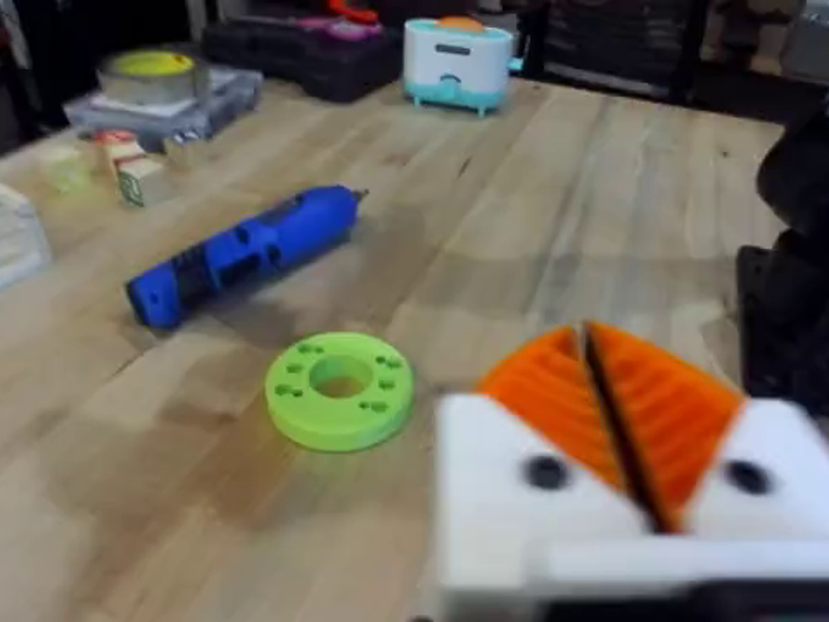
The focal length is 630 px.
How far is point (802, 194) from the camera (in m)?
0.39
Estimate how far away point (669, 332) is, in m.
0.47
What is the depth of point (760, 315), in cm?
46.6
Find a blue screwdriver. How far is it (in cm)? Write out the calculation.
Location: (242, 256)
Edge pixels: (234, 226), (262, 282)
Apparent span = sqrt((262 - 234)^2 + (282 - 226)^2) = 63 px
Actual span ≈ 4.9 cm
Depth = focal length * actual span / apparent span = 630 * 4.9 / 63 = 49.0 cm
